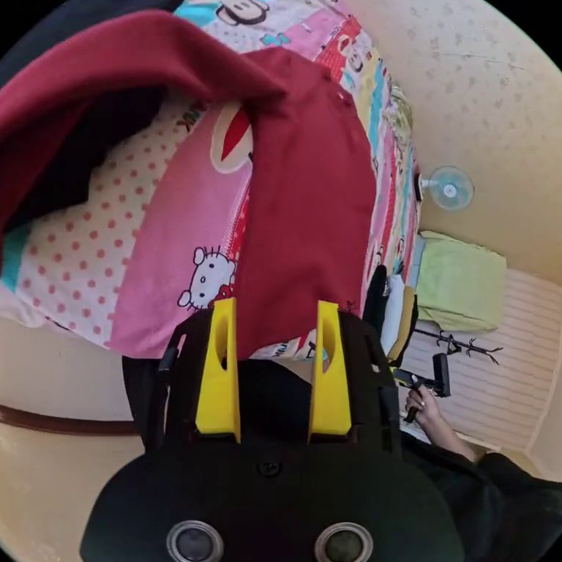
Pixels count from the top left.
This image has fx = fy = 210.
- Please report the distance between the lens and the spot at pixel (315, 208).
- The camera is 0.40 metres from the spot at pixel (315, 208).
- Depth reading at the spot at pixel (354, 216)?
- The depth is 0.51 metres.
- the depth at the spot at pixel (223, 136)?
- The depth is 0.24 metres.
